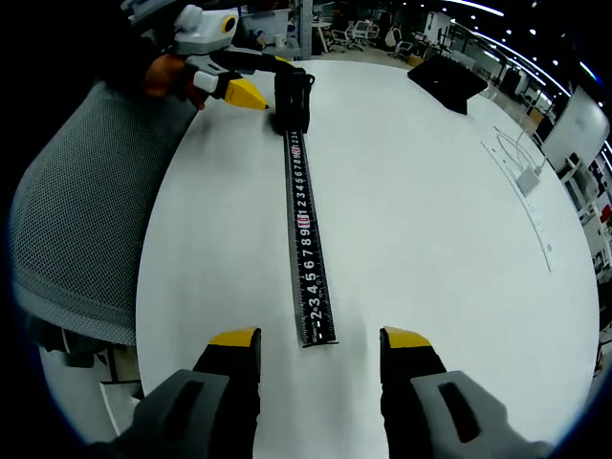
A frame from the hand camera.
(1) Please estimate how far the spot at column 316, row 374 lies from the case near column 292, row 100.
A) 12.8 centimetres B) 8.6 centimetres C) 19.0 centimetres D) 28.4 centimetres
Solution: D
(2) Please estimate how far the spot at column 415, row 99 lies from the spot at column 382, row 289.
A) 22.2 centimetres B) 159.6 centimetres C) 42.8 centimetres D) 82.7 centimetres
Solution: C
(3) Please estimate how far the spot at column 343, row 81 lies from the spot at column 338, row 167.
A) 30.5 centimetres B) 47.4 centimetres C) 19.7 centimetres
Solution: A
(4) Please estimate how far the spot at column 456, row 367 lies from the spot at column 382, row 157.
A) 54.1 centimetres B) 36.9 centimetres C) 25.1 centimetres D) 17.1 centimetres
Solution: C
(5) Report the depth value at the case near column 292, row 100.
A) 199.2 centimetres B) 44.3 centimetres C) 20.9 centimetres D) 93.9 centimetres
Solution: C
(6) what depth is the spot at column 456, row 367 at
A) 12.2 centimetres B) 19.7 centimetres C) 32.0 centimetres D) 7.5 centimetres
Solution: A
